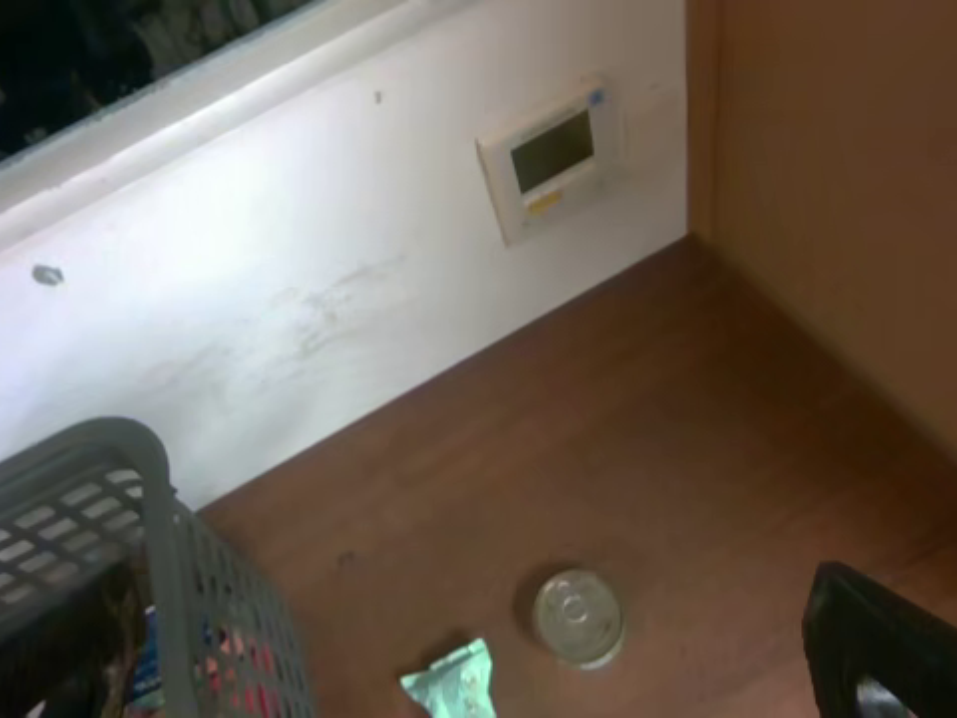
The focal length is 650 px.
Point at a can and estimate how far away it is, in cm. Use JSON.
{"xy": [579, 625], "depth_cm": 53.1}
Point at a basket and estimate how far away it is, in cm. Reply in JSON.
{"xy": [8, 541], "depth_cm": 47.4}
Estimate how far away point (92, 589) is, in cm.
8.3
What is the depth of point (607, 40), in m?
0.53
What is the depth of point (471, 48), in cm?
48.4
